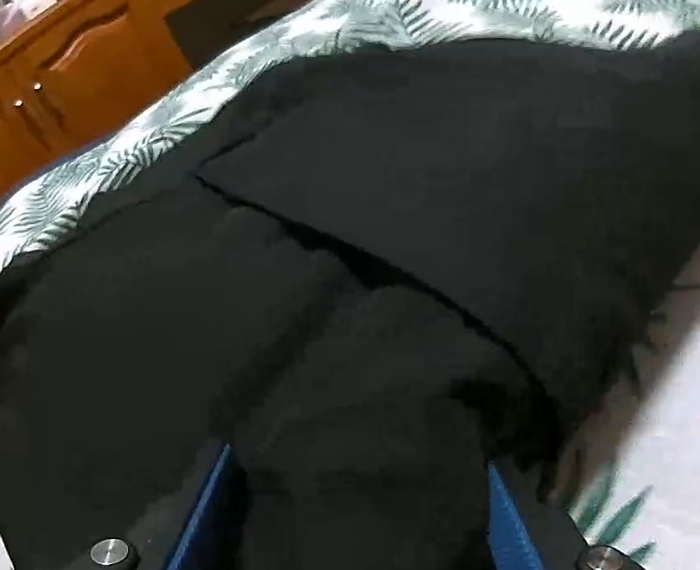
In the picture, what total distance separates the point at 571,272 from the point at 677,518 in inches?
3.08

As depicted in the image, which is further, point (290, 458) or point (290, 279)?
point (290, 279)

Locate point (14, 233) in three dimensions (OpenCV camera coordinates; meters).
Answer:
(-0.374, -0.064, 0.488)

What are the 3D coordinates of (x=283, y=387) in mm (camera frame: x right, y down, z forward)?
(-16, 25, 123)

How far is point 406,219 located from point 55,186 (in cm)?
56.1

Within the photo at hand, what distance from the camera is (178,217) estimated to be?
0.574ft

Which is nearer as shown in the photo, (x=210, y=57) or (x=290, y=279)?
(x=290, y=279)

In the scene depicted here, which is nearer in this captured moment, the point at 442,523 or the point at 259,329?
the point at 442,523

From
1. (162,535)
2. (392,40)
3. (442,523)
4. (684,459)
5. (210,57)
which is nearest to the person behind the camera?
(162,535)

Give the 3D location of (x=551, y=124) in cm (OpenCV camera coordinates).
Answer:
(6.0, -4.9, 14.1)

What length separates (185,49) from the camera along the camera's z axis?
1.21m

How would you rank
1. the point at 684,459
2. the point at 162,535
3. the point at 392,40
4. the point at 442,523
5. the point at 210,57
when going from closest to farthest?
the point at 162,535
the point at 442,523
the point at 684,459
the point at 392,40
the point at 210,57

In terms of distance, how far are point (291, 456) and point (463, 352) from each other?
0.147 ft

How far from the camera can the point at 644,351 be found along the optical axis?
0.16 meters

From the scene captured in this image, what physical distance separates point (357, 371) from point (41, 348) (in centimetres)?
11.9

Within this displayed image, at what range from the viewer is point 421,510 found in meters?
0.10

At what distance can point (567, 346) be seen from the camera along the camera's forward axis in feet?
0.37

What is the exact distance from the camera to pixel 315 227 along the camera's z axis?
141mm

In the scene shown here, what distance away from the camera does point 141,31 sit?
1.05 meters

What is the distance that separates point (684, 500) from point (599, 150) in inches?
4.13

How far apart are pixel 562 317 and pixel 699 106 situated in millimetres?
118

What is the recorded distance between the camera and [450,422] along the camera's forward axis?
107 millimetres

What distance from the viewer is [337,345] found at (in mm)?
125
